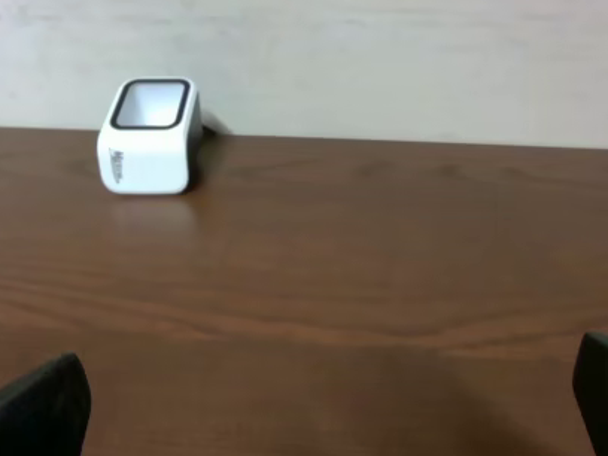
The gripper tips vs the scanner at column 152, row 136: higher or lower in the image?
Lower.
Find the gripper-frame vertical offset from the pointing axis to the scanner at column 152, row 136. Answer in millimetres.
55 down
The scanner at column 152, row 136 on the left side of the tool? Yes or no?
Yes.
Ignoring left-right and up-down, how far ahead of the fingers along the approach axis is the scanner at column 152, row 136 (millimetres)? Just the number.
374
